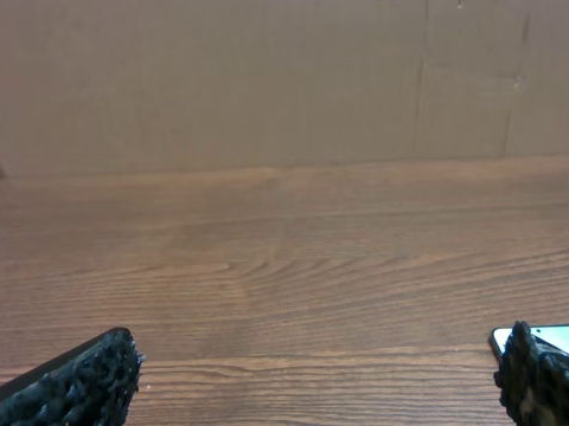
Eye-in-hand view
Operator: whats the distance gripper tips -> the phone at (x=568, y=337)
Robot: About 27.7 cm
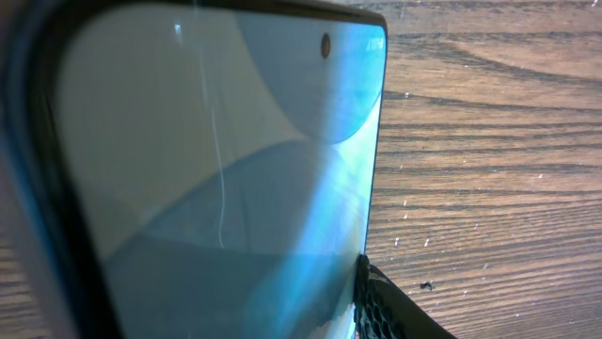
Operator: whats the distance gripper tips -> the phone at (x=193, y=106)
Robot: About 5.9 cm
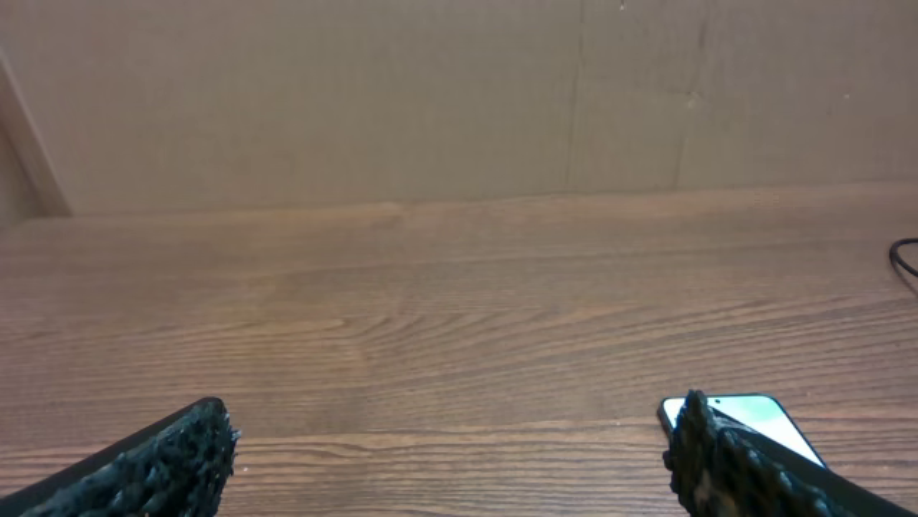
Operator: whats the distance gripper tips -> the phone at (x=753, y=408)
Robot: About 27.8 cm
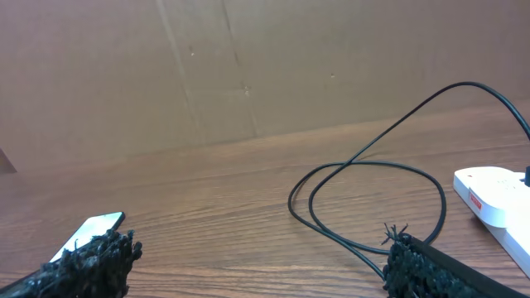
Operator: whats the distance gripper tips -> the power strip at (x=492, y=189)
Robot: About 28.5 cm
